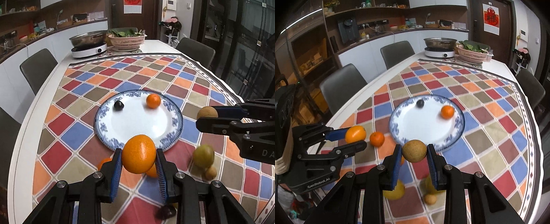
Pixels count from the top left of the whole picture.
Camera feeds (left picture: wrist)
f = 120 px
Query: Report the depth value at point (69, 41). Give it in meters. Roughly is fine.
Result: About 1.45 meters from the camera.
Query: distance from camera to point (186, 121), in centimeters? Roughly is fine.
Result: It's 31 centimeters away.
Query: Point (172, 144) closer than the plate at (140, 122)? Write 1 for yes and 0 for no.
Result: 1
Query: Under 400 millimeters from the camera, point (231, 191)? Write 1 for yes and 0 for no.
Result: 1
